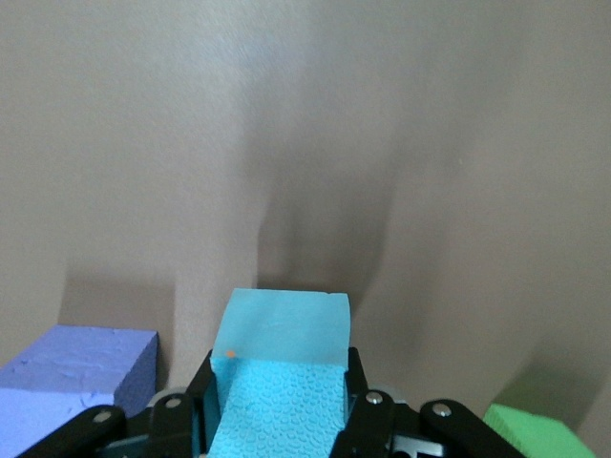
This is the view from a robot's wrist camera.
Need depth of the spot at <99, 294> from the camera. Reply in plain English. The depth of the spot at <99, 294> is 225 mm.
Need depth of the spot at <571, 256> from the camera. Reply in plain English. The depth of the spot at <571, 256> is 231 mm.
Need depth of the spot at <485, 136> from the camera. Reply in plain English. The depth of the spot at <485, 136> is 209 mm.
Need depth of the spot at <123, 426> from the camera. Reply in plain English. The depth of the spot at <123, 426> is 107 mm.
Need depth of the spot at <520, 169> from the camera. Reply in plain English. The depth of the spot at <520, 169> is 215 mm.
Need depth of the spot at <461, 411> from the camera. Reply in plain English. The depth of the spot at <461, 411> is 105 mm.
